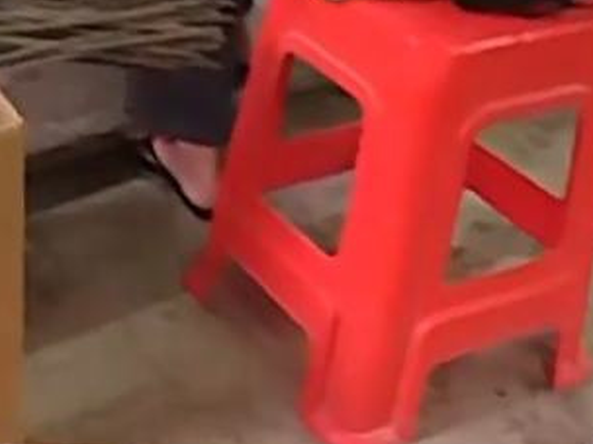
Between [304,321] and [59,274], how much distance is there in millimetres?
419

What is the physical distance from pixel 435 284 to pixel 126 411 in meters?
0.392

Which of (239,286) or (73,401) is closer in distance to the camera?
(73,401)

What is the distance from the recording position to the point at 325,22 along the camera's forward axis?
4.359ft

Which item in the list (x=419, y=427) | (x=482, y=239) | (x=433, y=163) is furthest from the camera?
(x=482, y=239)

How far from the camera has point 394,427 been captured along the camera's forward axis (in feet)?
4.761

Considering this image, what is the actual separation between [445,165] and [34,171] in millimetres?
637

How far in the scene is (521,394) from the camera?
5.109ft

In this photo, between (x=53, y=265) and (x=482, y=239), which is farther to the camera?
(x=482, y=239)

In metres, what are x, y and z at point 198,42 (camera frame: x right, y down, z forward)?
(-0.106, -0.194, 1.317)

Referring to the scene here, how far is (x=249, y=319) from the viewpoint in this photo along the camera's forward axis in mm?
1542

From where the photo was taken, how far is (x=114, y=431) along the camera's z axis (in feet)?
4.645

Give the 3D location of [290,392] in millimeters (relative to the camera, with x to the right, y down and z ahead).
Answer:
(-7, 203, 1460)

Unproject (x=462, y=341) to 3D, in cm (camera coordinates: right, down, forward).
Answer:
(19.2, 13.9, 143.3)

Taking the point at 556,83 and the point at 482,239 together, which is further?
the point at 482,239

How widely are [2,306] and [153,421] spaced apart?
0.358 meters

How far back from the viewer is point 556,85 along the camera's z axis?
1.331m

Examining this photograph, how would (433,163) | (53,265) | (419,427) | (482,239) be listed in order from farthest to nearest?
(482,239) > (53,265) > (419,427) > (433,163)

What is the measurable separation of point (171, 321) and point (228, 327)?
77 mm

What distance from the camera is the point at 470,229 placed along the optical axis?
1854mm

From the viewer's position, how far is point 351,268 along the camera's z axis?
1.372 metres

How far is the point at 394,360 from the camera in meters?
1.418

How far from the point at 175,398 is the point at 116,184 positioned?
431 mm
